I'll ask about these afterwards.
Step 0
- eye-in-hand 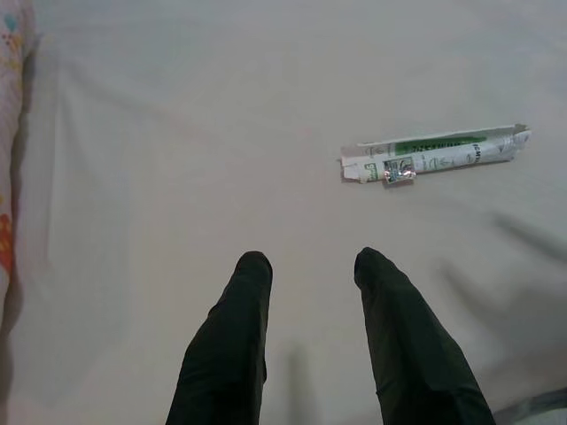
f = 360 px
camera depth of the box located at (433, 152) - 28.0 centimetres.
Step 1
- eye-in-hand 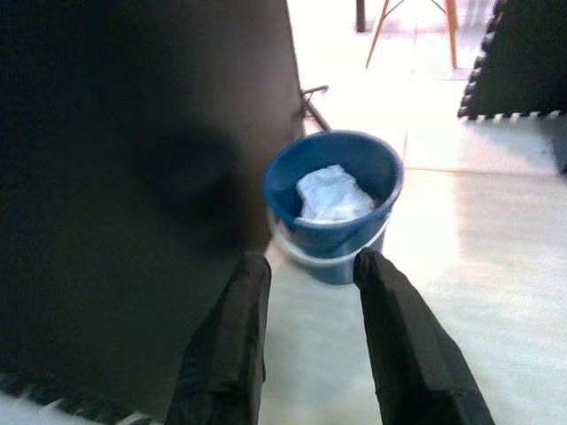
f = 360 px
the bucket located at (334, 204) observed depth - 85.2 centimetres.
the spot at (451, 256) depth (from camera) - 86.7 centimetres.
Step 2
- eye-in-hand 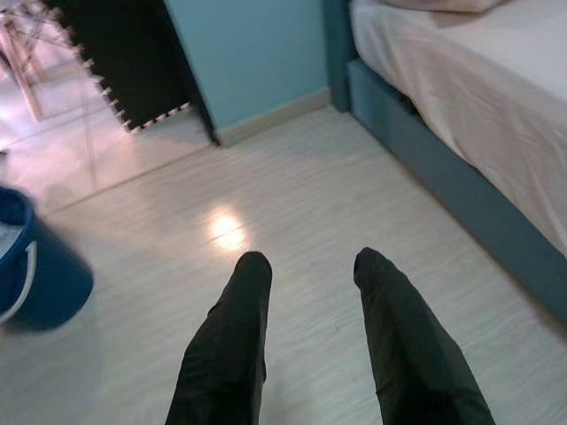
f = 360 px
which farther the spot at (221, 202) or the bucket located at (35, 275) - The spot at (221, 202).
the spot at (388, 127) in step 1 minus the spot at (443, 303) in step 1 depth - 43.0 centimetres.
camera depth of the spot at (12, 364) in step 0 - 25.2 centimetres.
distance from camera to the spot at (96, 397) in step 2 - 82.4 centimetres.
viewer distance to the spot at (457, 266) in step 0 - 22.8 centimetres.
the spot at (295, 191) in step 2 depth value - 105.7 centimetres.
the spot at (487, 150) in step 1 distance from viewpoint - 107.8 centimetres.
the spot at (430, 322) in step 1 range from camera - 7.4 centimetres.
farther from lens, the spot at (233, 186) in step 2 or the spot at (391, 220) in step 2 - The spot at (233, 186) in step 2.
